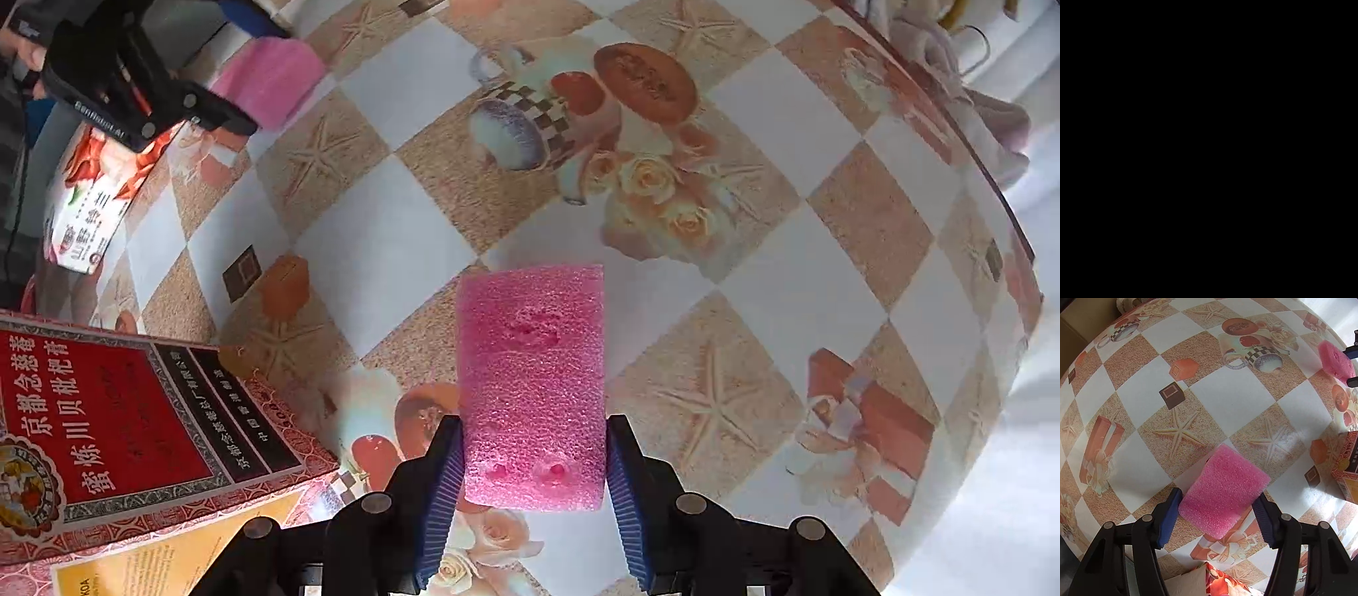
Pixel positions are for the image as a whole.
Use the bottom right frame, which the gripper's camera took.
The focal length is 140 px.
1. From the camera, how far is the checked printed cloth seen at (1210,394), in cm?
It's 13.0 cm away.
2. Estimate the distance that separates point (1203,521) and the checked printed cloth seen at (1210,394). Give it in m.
approx 0.113 m
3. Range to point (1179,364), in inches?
It's roughly 5.1 in from the lens.
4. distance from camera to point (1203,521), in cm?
Roughly 9.9 cm from the viewpoint.
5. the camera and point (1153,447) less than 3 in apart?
No
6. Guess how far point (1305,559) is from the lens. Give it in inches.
Approximately 4.8 in.
